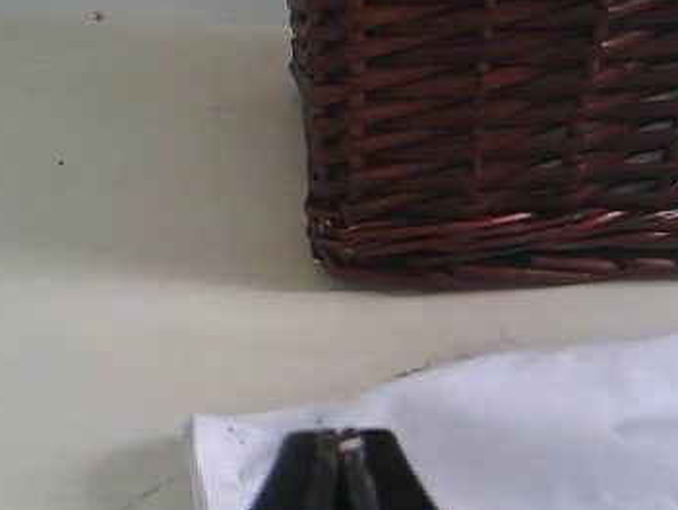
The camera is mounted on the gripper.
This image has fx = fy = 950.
Give an estimate of the distance between pixel (x=463, y=497) and pixel (x=419, y=503).
(A) 241mm (B) 132mm
Answer: A
I'd like to know the distance between pixel (x=655, y=419) and pixel (x=59, y=210).
(A) 428mm (B) 903mm (C) 295mm (D) 622mm
Answer: C
Which of these is closer to the viewer: pixel (x=266, y=194) or pixel (x=463, y=497)?
(A) pixel (x=266, y=194) (B) pixel (x=463, y=497)
Answer: B
How far are pixel (x=202, y=322) and pixel (x=574, y=30) from each other?
(A) 190mm (B) 119mm (C) 74mm (D) 47mm
Answer: A
